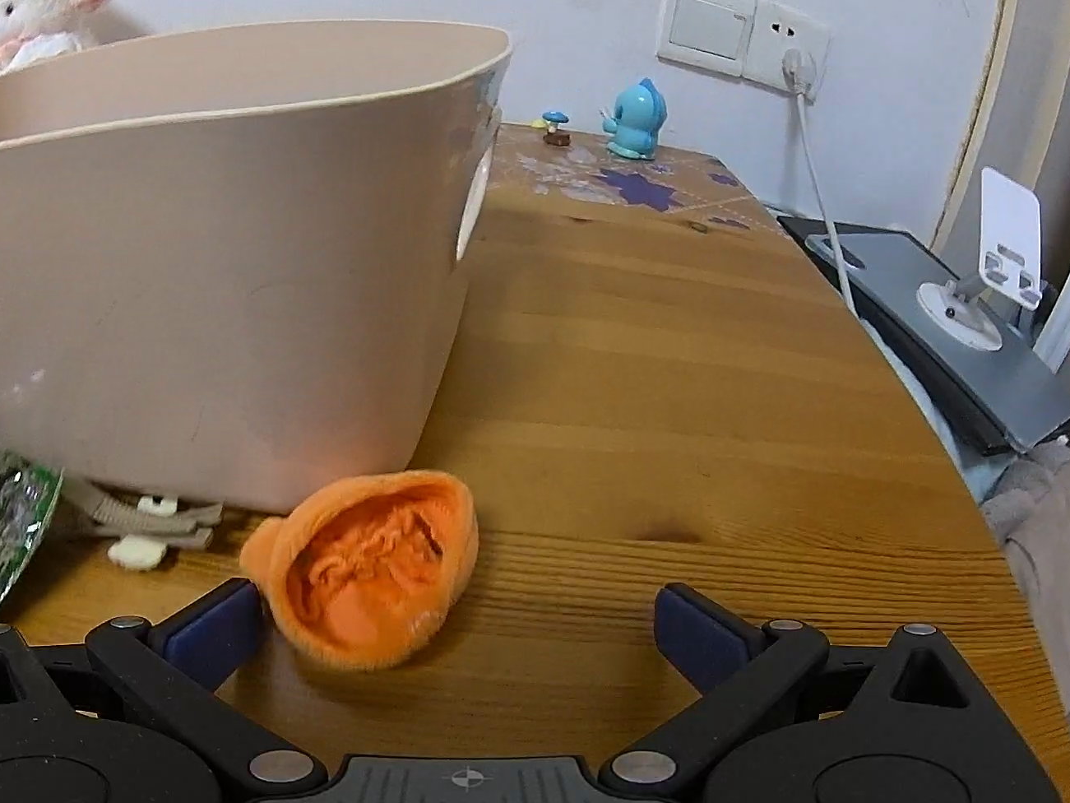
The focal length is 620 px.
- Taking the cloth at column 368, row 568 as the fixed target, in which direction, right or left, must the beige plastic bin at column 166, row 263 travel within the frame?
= right
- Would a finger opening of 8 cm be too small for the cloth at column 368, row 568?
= No.
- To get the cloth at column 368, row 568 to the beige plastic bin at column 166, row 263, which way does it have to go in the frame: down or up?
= up
